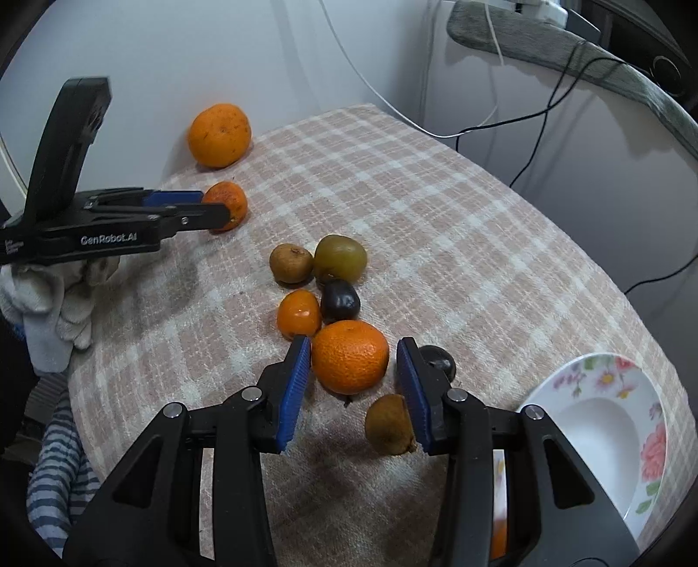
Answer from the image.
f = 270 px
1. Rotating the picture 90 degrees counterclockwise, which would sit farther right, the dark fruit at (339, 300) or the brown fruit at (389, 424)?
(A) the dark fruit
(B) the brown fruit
(B) the brown fruit
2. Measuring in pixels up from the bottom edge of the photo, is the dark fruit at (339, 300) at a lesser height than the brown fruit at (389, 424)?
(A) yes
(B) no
(B) no
